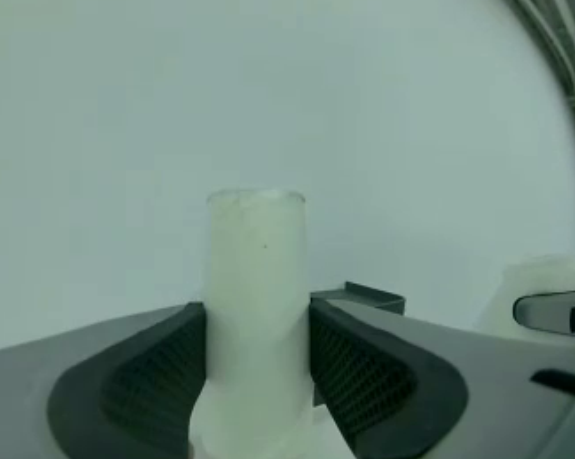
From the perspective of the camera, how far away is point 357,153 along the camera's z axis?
33.2cm

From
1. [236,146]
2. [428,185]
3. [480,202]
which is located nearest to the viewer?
[236,146]

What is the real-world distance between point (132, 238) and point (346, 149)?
0.261 m

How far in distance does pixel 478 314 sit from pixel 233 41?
0.635 metres

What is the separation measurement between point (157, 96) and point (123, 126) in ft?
0.146

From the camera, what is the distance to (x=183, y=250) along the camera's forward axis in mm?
234

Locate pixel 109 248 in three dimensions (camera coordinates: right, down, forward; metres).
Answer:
(-0.150, 0.023, 0.202)

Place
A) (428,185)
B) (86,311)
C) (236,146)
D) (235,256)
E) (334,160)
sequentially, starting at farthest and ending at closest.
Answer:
(428,185)
(334,160)
(236,146)
(86,311)
(235,256)

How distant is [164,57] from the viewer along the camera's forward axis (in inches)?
8.31

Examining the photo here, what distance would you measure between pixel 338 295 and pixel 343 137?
186 mm

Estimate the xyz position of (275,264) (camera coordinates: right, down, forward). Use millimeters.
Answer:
(-4, 14, 110)

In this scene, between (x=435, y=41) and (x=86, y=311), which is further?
(x=435, y=41)

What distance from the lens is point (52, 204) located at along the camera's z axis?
6.90 inches

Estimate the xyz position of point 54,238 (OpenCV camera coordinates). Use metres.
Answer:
(-0.193, 0.017, 0.178)

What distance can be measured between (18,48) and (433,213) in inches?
22.93

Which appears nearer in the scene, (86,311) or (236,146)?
(86,311)

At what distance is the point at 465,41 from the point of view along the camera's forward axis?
20.59 inches

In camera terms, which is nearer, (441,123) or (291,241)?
(291,241)

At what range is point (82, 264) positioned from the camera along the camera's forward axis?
0.191 meters

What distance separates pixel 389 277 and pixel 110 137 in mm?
369

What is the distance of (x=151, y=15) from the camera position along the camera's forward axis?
0.656 ft

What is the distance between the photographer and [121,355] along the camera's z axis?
0.212 ft

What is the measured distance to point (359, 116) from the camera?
0.334m
